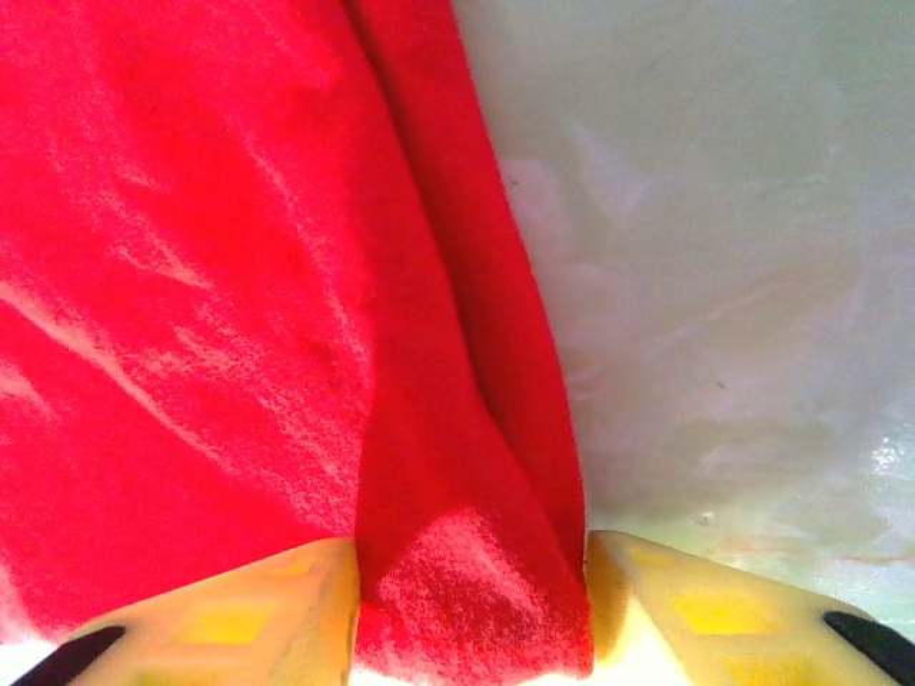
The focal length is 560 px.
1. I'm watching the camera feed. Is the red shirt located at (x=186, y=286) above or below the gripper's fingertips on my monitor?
above
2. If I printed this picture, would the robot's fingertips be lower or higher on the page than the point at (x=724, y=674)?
higher
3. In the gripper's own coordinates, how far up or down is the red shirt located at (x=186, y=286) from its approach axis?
up 1.6 in
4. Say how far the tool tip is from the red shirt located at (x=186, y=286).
2.7 in
